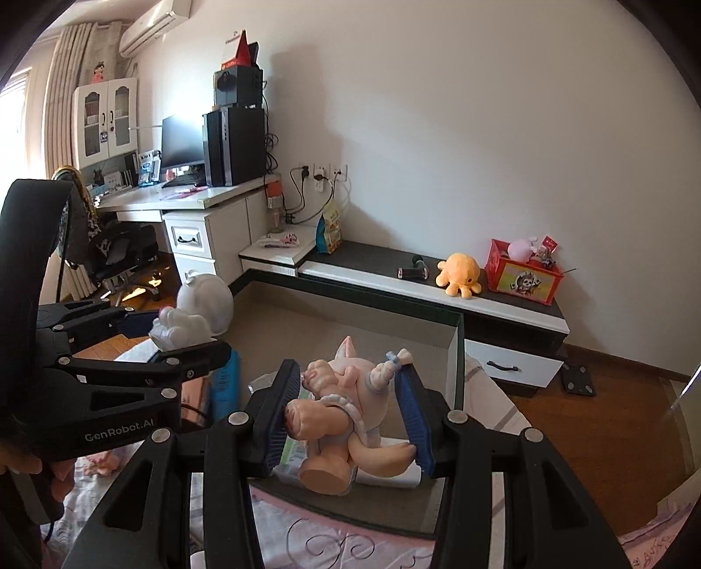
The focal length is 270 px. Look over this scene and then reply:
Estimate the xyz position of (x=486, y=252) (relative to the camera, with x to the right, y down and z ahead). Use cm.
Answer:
(68.3, -23.0, 116.4)

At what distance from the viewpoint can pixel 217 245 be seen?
101.2cm

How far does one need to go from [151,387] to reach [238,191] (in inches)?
44.76

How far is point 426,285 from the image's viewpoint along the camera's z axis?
3.379 feet

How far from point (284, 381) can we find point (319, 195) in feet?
4.291

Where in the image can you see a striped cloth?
[333,543]

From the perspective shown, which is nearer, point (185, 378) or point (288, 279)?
point (185, 378)

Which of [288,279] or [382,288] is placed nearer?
[288,279]

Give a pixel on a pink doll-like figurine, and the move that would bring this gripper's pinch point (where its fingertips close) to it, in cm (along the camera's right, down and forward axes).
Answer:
(346, 403), offset (-0.1, 0.5, -2.6)

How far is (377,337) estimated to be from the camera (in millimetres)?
328

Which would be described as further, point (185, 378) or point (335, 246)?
point (335, 246)

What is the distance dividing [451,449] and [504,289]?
1.155 meters

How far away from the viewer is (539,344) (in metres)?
0.917

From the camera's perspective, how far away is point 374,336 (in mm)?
329

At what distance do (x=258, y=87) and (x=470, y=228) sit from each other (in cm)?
122.5

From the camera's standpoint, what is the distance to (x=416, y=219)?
1.204m

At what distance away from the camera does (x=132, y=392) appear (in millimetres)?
82

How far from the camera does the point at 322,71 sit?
93.6 cm

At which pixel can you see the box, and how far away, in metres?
(456,350), 0.263 metres

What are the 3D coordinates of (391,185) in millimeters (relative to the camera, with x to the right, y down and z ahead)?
(211, -528, 1160)
